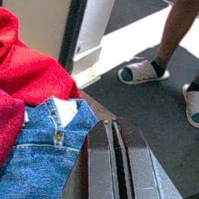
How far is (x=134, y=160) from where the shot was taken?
0.266 feet

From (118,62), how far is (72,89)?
1.093m

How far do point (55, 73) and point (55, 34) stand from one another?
79.5 centimetres

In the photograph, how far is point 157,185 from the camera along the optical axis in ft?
0.250

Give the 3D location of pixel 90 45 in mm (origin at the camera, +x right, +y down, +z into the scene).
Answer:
(-36, -213, 1239)

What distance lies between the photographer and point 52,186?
0.225 m

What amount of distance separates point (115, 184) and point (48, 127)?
0.179 meters

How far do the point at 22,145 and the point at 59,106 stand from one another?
54 millimetres

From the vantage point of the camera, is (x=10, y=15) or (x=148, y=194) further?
(x=10, y=15)

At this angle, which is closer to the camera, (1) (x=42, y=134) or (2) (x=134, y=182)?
(2) (x=134, y=182)

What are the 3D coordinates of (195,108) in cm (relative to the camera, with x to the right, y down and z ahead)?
(36.3, 3.2, 122.8)

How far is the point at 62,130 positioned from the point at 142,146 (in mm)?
176

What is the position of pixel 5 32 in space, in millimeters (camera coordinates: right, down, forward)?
(-78, -55, 254)

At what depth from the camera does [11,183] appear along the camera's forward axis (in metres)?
0.212

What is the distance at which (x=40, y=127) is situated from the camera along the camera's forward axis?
0.246 metres

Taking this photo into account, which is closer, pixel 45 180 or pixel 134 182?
pixel 134 182

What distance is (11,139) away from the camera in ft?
0.715

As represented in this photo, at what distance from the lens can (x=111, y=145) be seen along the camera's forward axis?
0.087 meters

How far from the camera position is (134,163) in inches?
3.18

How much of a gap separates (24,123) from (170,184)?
0.176 m

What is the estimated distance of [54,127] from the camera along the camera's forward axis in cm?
25.2
